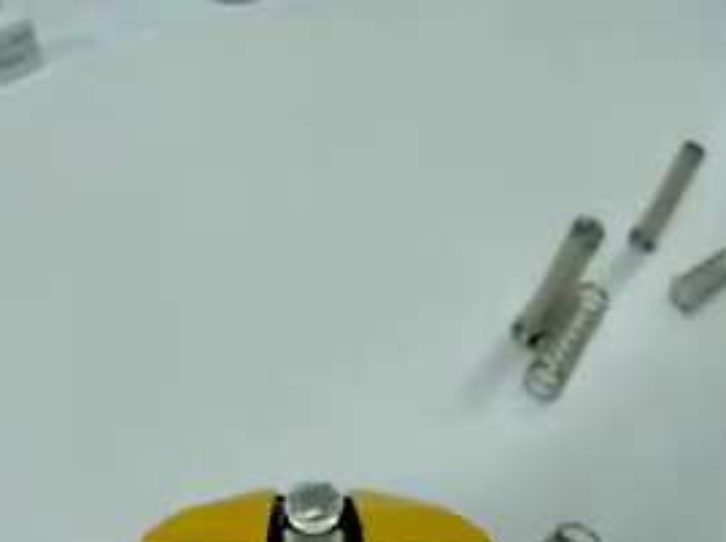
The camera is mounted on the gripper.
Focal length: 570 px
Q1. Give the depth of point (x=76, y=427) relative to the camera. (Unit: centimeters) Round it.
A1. 17 cm or so.

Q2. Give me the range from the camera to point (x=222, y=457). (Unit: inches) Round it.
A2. It's roughly 7 in from the lens.

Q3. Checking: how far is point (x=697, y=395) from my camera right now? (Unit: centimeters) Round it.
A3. It's roughly 20 cm from the lens.

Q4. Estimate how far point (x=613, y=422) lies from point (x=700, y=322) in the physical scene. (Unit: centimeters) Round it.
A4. It's about 8 cm.

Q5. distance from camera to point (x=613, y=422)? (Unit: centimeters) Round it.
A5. Point (x=613, y=422) sits about 19 cm away.

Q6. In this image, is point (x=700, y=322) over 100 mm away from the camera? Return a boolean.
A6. true

